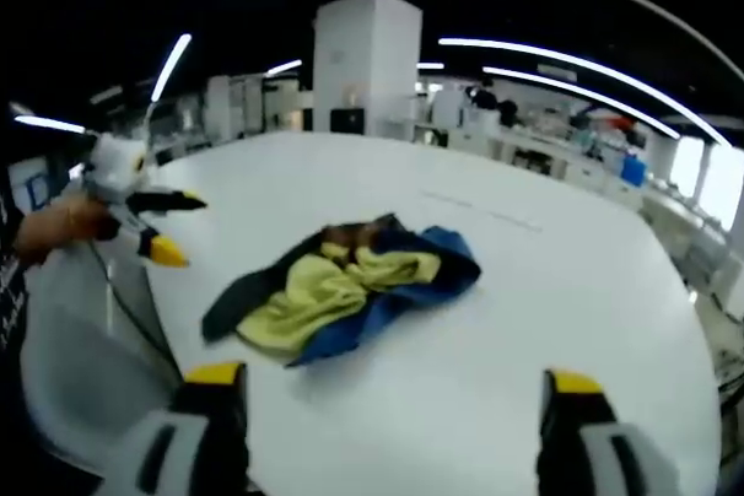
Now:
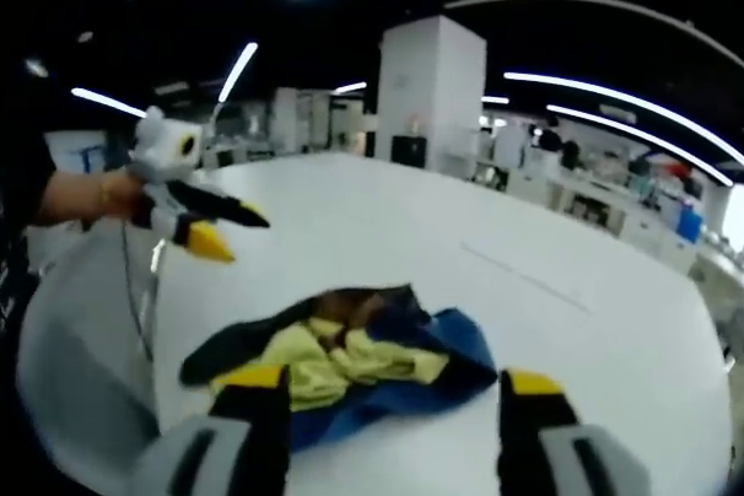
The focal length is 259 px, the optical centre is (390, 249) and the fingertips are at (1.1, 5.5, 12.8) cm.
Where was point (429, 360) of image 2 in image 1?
[428, 258]
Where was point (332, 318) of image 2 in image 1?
[339, 243]
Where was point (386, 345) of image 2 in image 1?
[390, 254]
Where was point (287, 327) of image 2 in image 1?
[299, 259]
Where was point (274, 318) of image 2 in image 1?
[280, 261]
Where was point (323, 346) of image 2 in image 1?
[338, 265]
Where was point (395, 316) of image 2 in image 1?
[391, 234]
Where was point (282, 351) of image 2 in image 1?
[303, 278]
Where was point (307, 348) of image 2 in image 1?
[325, 269]
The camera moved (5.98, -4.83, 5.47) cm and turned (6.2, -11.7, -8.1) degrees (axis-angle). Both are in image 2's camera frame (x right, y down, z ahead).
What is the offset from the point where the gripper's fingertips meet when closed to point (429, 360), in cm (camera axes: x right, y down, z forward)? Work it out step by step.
Match in image 1: (428, 258)
Lens distortion: too large to triangulate
Depth by eye ≈ 21.4 cm
Right of the camera ≈ 3.4 cm
Down from the camera ≈ 9.9 cm
Offset = (right, down, depth) − fingertips = (3.4, 9.9, 21.4) − (1.1, 5.5, 12.8) = (2.3, 4.4, 8.6) cm
Between the fingers? no
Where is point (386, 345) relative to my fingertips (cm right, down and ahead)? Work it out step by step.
Match in image 1: (390, 254)
Lens distortion: too large to triangulate
Depth by eye ≈ 22.8 cm
Right of the camera ≈ -0.4 cm
Down from the camera ≈ 8.9 cm
Offset = (right, down, depth) − fingertips = (-0.4, 8.9, 22.8) − (1.1, 5.5, 12.8) = (-1.5, 3.4, 10.0) cm
Between the fingers? no
